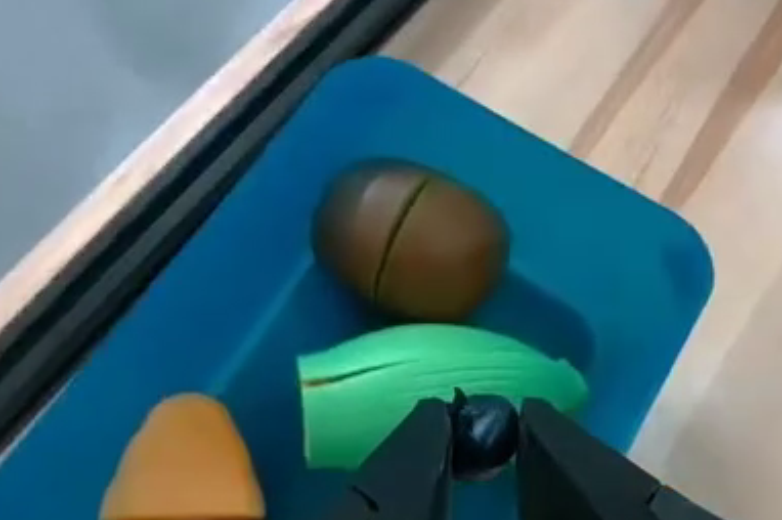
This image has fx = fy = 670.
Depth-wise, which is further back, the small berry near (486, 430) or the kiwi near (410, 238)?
The kiwi

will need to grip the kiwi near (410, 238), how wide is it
About 6.1 centimeters

